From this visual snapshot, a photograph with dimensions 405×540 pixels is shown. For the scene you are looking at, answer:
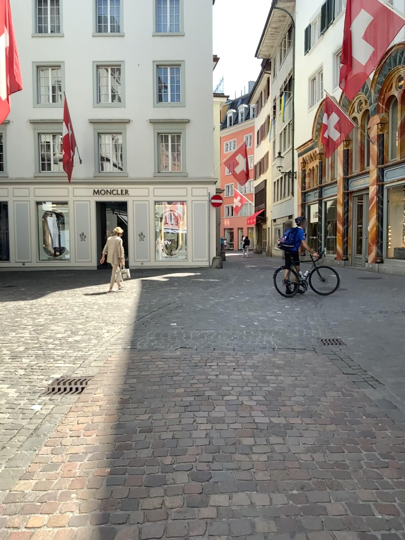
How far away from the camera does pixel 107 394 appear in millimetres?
4000

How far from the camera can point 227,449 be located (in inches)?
116

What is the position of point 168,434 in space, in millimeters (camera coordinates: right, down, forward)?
(-243, 1168, 3174)

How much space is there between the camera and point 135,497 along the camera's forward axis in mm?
2434

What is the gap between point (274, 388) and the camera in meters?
4.09

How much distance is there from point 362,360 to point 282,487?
2.73 m

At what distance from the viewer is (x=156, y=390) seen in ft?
13.4

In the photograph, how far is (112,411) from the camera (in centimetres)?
362

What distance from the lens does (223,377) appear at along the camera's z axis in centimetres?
441

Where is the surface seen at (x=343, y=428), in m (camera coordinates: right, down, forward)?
(1.02, 1.16, 3.28)

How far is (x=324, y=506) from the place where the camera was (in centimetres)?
234

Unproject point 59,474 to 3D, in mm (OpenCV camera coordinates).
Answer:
(-856, 1223, 2678)

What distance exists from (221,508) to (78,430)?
4.54ft

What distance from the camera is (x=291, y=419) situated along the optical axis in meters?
3.41
